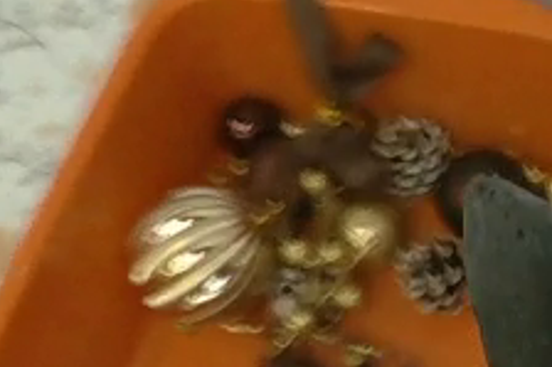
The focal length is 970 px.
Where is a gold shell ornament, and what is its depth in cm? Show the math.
Pixel: (200, 259)
Endpoints: (161, 202), (228, 311)
Span in the image = sqrt((228 - 161)^2 + (311 - 202)^2) = 128 px
Physical span ≈ 6.3 cm
Distance = focal length * physical span / span in the image = 970 * 6.3 / 128 = 47.7 cm
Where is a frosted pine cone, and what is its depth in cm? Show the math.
Pixel: (410, 144)
Endpoints: (411, 119), (411, 198)
Span in the image = 198 - 119 = 79 px
Physical span ≈ 4.0 cm
Distance = focal length * physical span / span in the image = 970 * 4.0 / 79 = 49.1 cm
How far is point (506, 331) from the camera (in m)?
0.13
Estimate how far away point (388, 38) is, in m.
0.48
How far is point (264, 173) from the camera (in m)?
0.50
